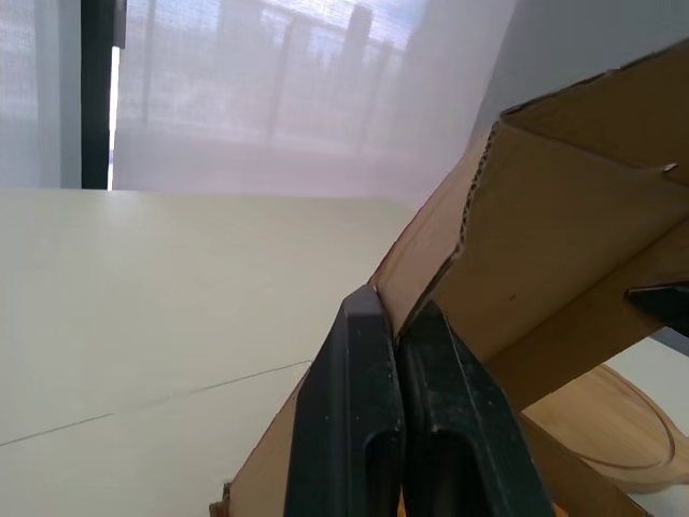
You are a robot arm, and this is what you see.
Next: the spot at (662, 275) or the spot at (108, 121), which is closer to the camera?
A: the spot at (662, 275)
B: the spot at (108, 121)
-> A
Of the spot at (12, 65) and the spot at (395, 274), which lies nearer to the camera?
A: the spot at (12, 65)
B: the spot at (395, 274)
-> B
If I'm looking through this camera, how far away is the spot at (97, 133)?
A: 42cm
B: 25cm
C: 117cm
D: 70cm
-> D
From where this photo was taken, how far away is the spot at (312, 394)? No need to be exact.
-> 6cm.
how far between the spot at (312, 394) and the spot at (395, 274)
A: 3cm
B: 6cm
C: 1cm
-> A
